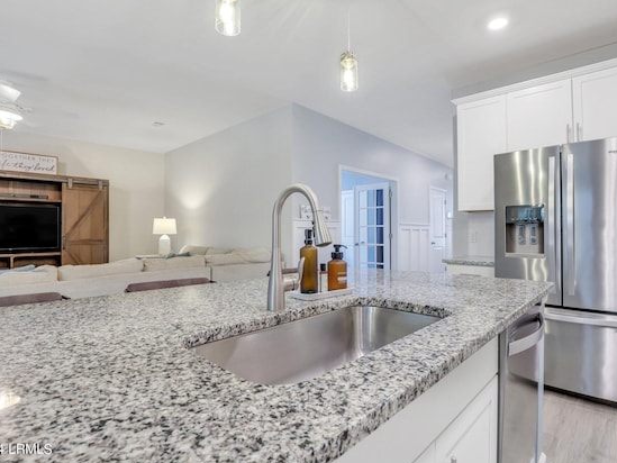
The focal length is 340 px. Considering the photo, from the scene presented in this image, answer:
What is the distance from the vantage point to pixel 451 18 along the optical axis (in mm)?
2366

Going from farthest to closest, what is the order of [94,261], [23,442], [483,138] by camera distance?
[94,261] → [483,138] → [23,442]

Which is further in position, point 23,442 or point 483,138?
point 483,138

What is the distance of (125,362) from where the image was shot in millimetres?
627

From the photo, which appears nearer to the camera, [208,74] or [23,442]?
[23,442]

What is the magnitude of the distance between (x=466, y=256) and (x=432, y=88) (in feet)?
5.82

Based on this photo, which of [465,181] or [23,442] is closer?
[23,442]

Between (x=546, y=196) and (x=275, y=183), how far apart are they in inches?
110

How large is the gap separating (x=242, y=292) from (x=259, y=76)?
8.89 feet

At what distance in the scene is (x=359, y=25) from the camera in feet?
8.20

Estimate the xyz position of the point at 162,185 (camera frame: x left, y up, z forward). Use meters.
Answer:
(2.77, 0.87, 6.70)

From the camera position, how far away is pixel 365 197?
602 centimetres

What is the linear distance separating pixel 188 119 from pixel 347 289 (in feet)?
13.9

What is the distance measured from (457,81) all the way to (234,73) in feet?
7.17

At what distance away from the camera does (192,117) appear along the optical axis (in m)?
4.63

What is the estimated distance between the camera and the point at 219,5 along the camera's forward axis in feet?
4.59

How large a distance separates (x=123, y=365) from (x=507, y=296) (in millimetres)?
1170

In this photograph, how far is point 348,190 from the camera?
6.89 metres

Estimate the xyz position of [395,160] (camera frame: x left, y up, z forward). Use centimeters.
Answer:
(-144, 118, 566)

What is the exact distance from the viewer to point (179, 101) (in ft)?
13.4

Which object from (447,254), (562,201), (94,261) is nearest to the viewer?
(562,201)

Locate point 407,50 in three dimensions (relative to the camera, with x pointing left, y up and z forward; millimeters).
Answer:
(-823, 1502, 2821)

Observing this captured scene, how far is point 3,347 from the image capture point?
0.72 metres
